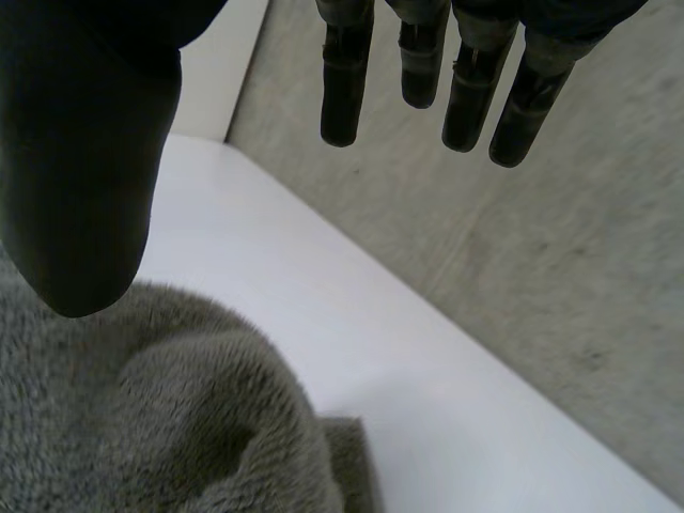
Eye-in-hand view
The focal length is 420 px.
Q: How far would I have to move to get from point (360,245) to point (522,413) in a straight line?
1. 0.61 m
2. 1.10 m
3. 0.34 m
A: 3.
Q: How much distance separates the camera from point (360,245)?
1. 0.39 m
2. 0.69 m
A: 2.
Q: Of the two, point (522,413) and point (459,221), which is closest to the camera?
1. point (459,221)
2. point (522,413)
A: 2.
